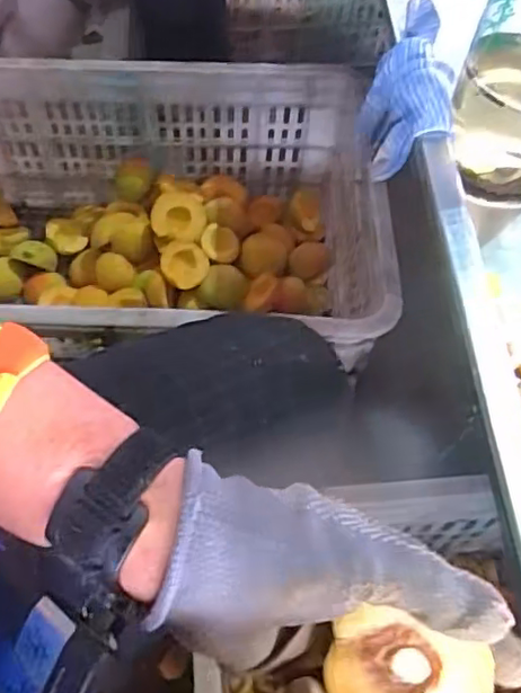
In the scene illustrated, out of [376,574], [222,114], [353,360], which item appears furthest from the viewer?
[222,114]

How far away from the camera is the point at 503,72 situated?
0.461 metres

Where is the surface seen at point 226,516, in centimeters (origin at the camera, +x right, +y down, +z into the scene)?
(-1.5, 6.3, 26.8)

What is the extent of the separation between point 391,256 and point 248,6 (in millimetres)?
628

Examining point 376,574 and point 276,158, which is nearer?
point 376,574

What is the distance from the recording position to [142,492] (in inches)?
10.60

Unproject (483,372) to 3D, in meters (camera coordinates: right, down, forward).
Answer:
(0.121, 0.011, 0.384)

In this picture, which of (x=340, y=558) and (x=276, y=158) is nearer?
(x=340, y=558)

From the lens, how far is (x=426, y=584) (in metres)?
0.262

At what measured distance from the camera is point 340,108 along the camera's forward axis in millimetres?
778

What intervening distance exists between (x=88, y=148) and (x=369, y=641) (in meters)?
0.725

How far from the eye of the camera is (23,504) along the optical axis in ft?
0.912

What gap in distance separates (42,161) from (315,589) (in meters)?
0.766

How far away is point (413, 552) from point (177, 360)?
8.25 inches

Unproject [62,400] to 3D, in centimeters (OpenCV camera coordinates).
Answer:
(-8.6, 2.1, 28.3)

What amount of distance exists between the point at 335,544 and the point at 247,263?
59.0 centimetres

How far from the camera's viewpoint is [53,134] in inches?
32.15

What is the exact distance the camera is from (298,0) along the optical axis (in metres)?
1.005

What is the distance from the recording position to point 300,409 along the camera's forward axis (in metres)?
0.433

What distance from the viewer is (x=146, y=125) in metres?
0.805

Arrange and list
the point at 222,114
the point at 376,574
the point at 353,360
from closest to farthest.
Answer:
the point at 376,574 → the point at 353,360 → the point at 222,114

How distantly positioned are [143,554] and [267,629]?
55mm

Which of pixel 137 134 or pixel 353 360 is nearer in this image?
pixel 353 360
